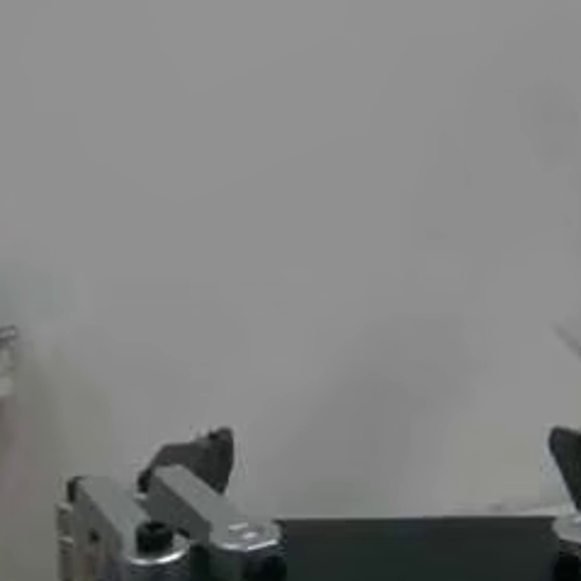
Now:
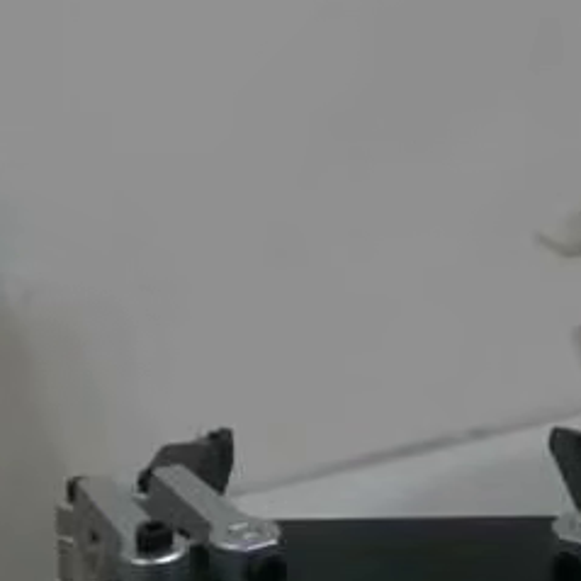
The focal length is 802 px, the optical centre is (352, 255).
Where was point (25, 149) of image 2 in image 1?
[63, 209]
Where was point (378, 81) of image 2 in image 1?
[408, 154]
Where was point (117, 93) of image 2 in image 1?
[154, 158]
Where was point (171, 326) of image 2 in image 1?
[196, 388]
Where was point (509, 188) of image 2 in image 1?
[536, 263]
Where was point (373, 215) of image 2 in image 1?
[399, 285]
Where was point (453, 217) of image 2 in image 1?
[479, 290]
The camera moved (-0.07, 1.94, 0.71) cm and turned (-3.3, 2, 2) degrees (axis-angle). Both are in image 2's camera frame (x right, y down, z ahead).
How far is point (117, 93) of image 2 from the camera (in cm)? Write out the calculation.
Match in image 1: (154, 158)
Lens distortion: small
Without the rotation = (154, 158) rotated by (3.3, -2, -2) degrees = (118, 117)
Parallax in y = 117 - 93 = 24 px
Pixels from centre = 117 - 255 = -138 px
Depth = (focal length * move down - pixels from centre * move ahead) / parallax = (802 * 1.94 - (-138) * 0.71) / 24 = (1555.88 - (-97.98)) / 24 = 1653.86 / 24 = 68.9 cm
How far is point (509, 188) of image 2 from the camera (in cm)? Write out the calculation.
Match in image 1: (536, 263)
Lens distortion: small
Without the rotation = (536, 263) rotated by (3.3, -2, -2) degrees = (506, 211)
Parallax in y = 211 - 188 = 23 px
Pixels from centre = 211 - 255 = -44 px
Depth = (focal length * move down - pixels from centre * move ahead) / parallax = (802 * 1.94 - (-44) * 0.71) / 23 = (1555.88 - (-31.24)) / 23 = 1587.12 / 23 = 69.0 cm
